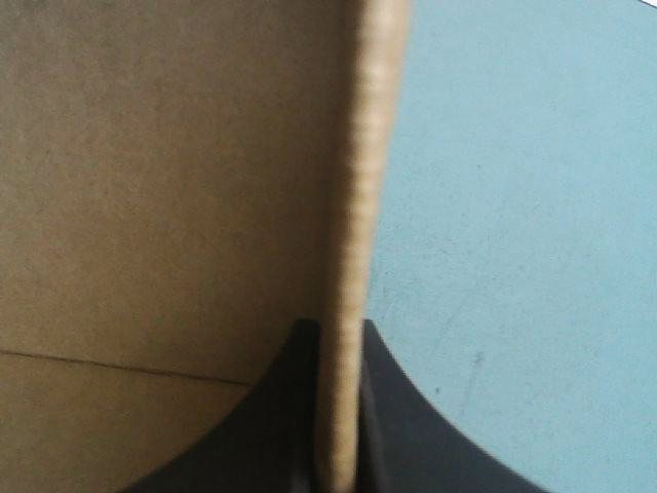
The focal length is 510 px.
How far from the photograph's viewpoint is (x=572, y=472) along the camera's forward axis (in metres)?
0.355

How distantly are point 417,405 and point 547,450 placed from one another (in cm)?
33.2

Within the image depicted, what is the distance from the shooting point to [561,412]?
1.195ft

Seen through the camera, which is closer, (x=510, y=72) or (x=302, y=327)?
(x=302, y=327)

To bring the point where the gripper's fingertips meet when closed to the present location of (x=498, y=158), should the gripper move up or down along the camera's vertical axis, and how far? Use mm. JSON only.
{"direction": "up", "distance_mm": 83}

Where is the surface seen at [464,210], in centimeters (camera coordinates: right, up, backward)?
(10.6, 1.0, -39.2)

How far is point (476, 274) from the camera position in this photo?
381 mm

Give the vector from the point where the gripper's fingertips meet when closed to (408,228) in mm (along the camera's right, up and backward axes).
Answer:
(59, 28, -259)

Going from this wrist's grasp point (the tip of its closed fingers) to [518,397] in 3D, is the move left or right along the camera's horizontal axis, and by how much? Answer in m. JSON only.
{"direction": "right", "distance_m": 0.134}

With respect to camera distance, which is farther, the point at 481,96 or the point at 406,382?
the point at 481,96

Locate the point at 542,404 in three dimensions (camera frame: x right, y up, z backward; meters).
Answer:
(0.153, -0.129, -0.364)

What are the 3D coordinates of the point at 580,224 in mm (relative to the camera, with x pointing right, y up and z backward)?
(199, -1, -403)

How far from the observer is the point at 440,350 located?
0.363 meters

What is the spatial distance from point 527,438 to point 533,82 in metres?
0.279

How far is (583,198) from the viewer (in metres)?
0.409

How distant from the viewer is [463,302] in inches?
14.72

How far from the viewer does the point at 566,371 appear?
372 mm

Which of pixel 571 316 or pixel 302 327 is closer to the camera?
pixel 302 327

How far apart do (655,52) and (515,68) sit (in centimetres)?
13.7

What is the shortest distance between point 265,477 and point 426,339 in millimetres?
316

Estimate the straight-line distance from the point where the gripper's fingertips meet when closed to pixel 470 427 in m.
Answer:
0.273

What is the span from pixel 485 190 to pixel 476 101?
7.6cm

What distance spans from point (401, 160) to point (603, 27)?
231 mm

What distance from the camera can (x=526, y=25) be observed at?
17.37 inches

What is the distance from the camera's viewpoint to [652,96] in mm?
442
